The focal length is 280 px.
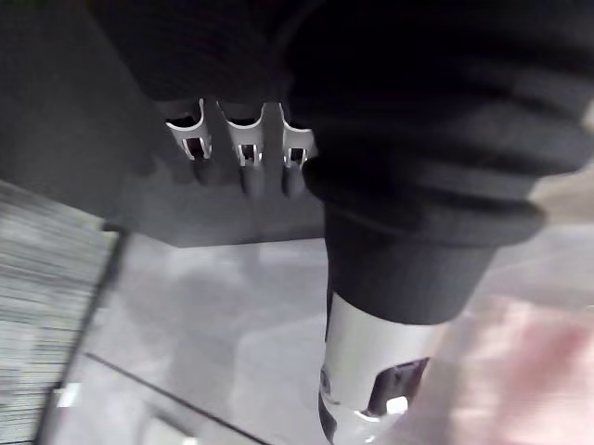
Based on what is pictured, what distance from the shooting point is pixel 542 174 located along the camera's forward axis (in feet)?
0.158

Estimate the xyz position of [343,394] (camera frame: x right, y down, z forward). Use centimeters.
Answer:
(1.4, 5.9, 10.2)

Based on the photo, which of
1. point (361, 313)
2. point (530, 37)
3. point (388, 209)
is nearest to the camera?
point (530, 37)

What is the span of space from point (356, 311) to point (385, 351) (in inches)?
0.68

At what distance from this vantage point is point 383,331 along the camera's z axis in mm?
82

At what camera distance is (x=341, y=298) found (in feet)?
0.287

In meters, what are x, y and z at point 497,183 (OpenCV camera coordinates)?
(0.033, -0.008, 0.047)

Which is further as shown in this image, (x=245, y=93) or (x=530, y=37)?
(x=245, y=93)

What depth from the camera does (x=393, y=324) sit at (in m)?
0.080

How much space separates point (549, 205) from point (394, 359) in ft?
0.555

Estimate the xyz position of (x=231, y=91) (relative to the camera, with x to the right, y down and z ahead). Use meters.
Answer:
(-0.017, -0.032, 0.063)

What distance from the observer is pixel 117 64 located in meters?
0.129

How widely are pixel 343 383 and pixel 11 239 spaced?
675 mm

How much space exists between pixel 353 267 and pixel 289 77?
47 millimetres

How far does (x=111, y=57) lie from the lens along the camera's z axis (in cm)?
12.6

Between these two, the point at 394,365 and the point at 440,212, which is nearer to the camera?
the point at 440,212

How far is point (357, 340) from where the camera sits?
88 mm

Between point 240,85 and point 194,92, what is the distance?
14 mm

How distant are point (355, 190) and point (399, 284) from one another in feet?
0.086

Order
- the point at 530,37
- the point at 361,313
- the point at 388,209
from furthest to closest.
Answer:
the point at 361,313 > the point at 388,209 > the point at 530,37

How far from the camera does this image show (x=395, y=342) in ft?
0.276

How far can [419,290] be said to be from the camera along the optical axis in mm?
69

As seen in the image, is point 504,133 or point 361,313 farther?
point 361,313
